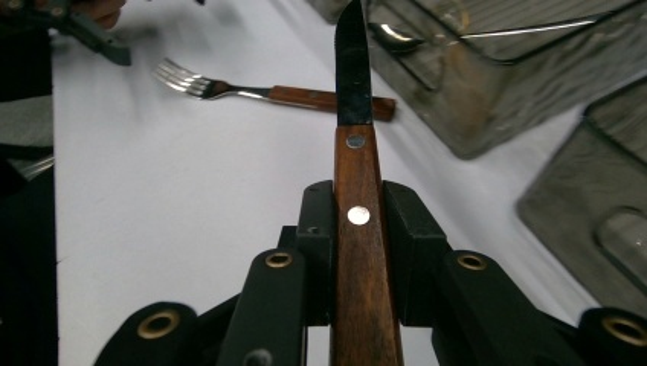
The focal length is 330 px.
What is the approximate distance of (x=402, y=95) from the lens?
24.1 centimetres

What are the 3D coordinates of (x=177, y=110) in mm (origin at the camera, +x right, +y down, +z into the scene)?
(-122, -61, 278)

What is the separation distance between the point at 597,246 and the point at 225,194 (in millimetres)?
205

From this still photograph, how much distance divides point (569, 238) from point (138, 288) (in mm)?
235

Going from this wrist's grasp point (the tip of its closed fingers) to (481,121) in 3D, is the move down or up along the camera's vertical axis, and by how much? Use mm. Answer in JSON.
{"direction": "up", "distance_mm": 41}

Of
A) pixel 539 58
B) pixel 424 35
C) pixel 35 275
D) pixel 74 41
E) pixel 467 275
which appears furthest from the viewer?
pixel 74 41

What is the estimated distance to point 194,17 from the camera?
35.4cm

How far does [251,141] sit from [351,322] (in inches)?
7.87

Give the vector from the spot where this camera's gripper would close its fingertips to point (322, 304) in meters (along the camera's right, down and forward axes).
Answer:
(-0.009, 0.020, -0.040)

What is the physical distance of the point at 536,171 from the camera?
0.201m

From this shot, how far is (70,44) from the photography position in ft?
1.191

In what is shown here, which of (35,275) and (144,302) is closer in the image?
(144,302)

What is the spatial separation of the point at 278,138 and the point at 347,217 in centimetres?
17.3

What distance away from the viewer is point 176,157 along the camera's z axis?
249 mm

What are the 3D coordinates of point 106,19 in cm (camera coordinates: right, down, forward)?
(-18.7, -14.1, 28.3)

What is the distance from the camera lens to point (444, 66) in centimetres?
18.1

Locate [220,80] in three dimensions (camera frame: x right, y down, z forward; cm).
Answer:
(-8.8, -8.8, 28.4)

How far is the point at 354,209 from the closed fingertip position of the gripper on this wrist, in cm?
3.1

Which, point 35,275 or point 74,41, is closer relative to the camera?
point 35,275

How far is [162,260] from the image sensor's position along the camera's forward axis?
0.205 meters

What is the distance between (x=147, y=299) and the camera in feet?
0.633

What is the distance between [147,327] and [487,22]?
0.326 meters

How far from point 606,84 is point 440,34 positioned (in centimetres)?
13.5

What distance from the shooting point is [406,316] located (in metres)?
0.073

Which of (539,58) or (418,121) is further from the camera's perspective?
(418,121)

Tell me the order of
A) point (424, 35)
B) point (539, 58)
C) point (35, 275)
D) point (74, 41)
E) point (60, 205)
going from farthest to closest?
point (74, 41) → point (35, 275) → point (60, 205) → point (424, 35) → point (539, 58)

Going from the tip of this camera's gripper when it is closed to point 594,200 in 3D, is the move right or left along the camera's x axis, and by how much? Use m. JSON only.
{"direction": "right", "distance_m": 0.103}
